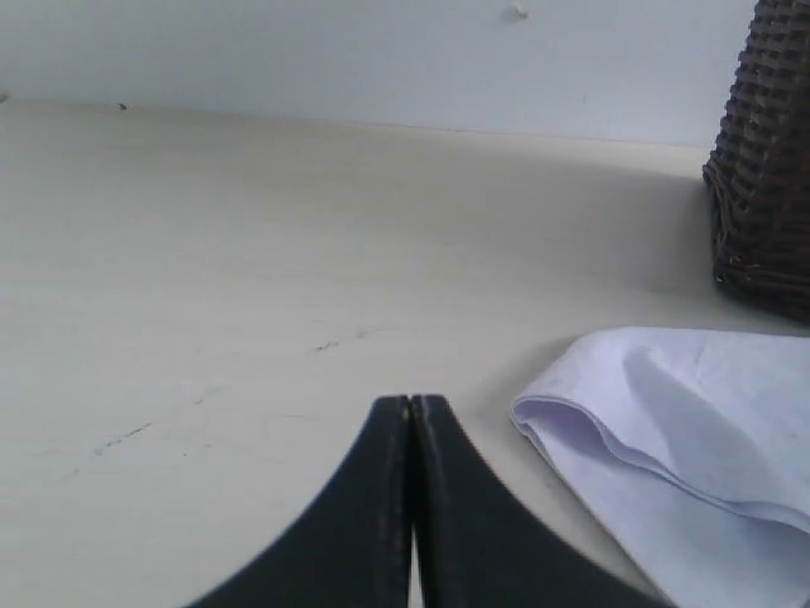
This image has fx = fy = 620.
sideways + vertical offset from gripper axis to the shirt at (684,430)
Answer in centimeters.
Move 14.9 cm right and 12.4 cm down.
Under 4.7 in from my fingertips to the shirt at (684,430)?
no
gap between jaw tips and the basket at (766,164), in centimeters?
It's 39.3 cm.
